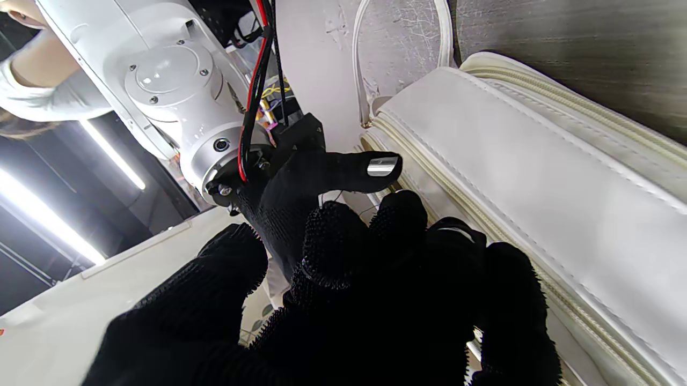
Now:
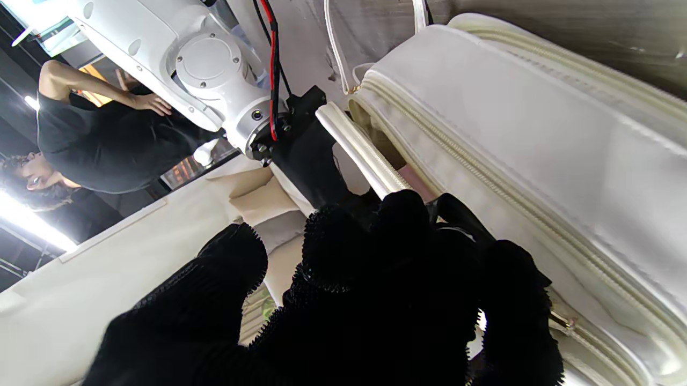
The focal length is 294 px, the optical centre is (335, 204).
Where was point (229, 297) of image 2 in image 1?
on the gripper
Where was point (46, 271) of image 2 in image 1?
[67, 285]
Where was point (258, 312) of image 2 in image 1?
hidden
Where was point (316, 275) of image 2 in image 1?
on the gripper
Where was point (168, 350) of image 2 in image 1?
on the gripper
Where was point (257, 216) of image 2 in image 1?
hidden
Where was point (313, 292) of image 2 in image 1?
on the gripper
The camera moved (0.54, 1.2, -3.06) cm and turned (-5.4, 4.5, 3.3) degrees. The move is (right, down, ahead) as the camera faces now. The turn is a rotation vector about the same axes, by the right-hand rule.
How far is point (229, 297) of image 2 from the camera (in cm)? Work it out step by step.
Same point in image 1: it moves with the camera, so can't triangulate
Depth ≈ 9.6 cm
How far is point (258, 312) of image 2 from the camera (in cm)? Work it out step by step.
Same point in image 1: hidden, so can't triangulate
Depth ≈ 71.8 cm
